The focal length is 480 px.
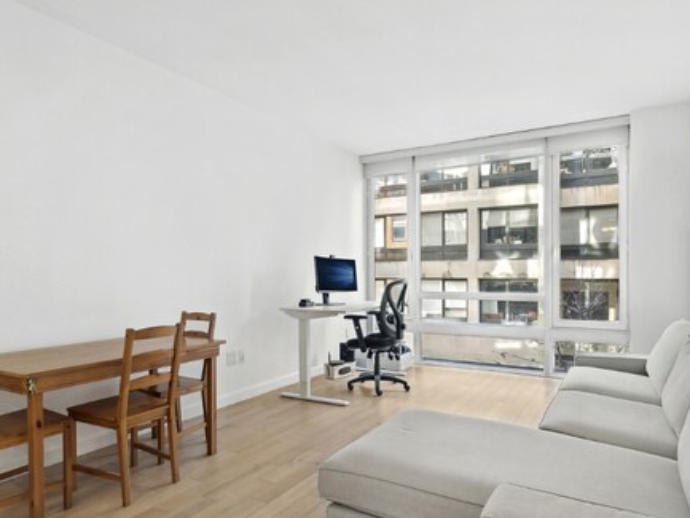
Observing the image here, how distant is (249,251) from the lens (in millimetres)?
4449

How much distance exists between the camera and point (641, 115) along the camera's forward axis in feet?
14.9

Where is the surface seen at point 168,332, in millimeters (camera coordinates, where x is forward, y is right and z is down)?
(2476, -911, 382)

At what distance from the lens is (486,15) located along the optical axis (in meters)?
2.90

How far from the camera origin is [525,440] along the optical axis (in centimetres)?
191

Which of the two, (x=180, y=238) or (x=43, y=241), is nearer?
(x=43, y=241)

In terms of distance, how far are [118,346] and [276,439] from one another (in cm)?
121

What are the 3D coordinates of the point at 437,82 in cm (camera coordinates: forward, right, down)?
(391, 74, -140)

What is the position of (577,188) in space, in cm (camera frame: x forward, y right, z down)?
(512, 248, -74)

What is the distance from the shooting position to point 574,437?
6.65 feet

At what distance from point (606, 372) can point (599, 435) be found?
4.23 ft

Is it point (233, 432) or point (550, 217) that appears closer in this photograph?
point (233, 432)

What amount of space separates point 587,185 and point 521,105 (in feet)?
4.24

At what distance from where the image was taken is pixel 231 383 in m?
4.20

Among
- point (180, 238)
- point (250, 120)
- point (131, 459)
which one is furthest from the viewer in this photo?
point (250, 120)

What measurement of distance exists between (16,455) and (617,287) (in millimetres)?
5203

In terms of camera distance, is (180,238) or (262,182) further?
(262,182)

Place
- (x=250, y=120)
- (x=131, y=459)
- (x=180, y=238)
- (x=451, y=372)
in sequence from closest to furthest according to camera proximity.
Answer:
(x=131, y=459)
(x=180, y=238)
(x=250, y=120)
(x=451, y=372)

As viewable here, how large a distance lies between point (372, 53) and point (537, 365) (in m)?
3.82

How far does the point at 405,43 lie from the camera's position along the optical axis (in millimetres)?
3279

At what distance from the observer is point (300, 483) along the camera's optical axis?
2.60m

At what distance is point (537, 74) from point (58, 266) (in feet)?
11.9

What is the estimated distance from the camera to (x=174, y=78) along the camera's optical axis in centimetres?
379
